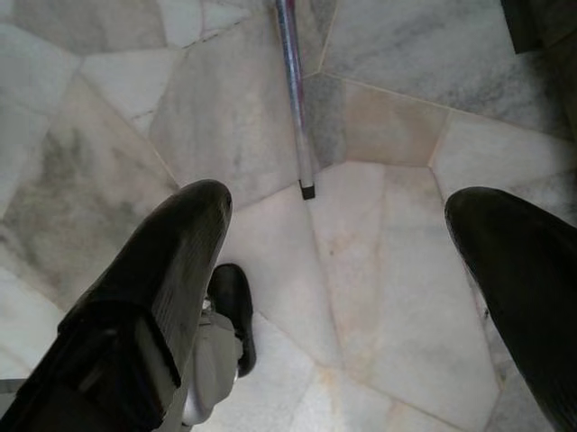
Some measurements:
The estimated depth of the point at x=401, y=158 from the camera is 650 mm.
Measured from the camera, the point at x=30, y=145 is 663 mm away.
Measured from the camera, the point at x=349, y=377 is 638 mm away.
The distance from the camera to the point at x=306, y=254 comes out to 647 mm.
Along the camera's viewing axis, the point at x=508, y=38 is 657 mm out.
